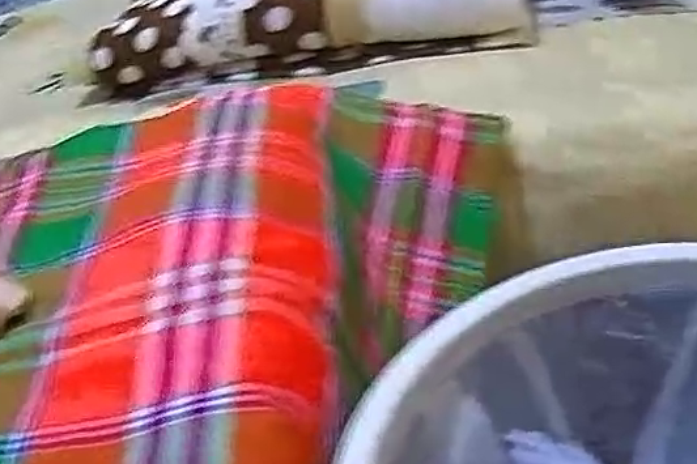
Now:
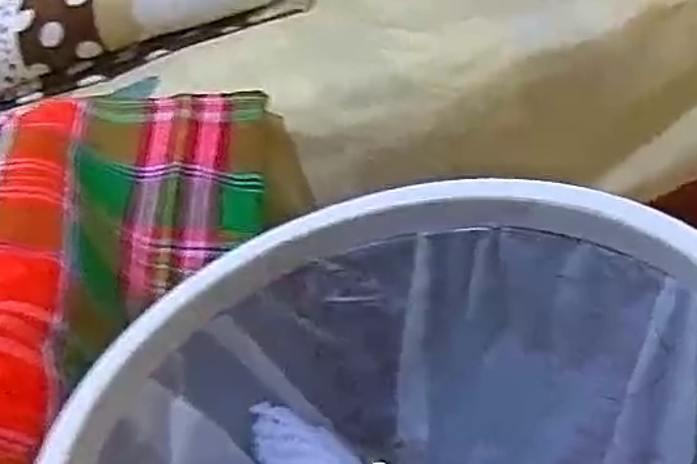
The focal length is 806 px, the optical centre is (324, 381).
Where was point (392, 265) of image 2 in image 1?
[670, 312]
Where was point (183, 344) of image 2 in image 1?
[482, 347]
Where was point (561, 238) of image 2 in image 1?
out of view
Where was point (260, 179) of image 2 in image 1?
[491, 202]
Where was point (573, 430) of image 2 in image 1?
out of view
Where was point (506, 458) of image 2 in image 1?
out of view
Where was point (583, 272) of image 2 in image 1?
out of view
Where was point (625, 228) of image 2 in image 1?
out of view
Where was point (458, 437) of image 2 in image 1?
out of view
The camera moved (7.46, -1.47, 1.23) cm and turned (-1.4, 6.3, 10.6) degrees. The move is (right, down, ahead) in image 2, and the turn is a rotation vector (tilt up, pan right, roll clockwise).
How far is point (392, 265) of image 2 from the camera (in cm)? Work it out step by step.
Match in image 1: (670, 312)
Lens distortion: too large to triangulate
Depth by eye ≈ 30.8 cm
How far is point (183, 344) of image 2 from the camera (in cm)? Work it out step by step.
Match in image 1: (482, 347)
Lens distortion: small
With the camera's turn undone = (482, 347) rotated by (1.4, -6.3, -10.6) degrees = (382, 308)
Parallax in x = 382 − 183 = 199 px
Pixels from centre = 382 − 324 = 58 px
Depth = (focal length × move right − pixels from centre × move ahead) ÷ parallax = (806 × 7.46 − 58 × 1.23) ÷ 199 = (6012.76 − 71.34) ÷ 199 = 5941.42 ÷ 199 = 29.9 cm
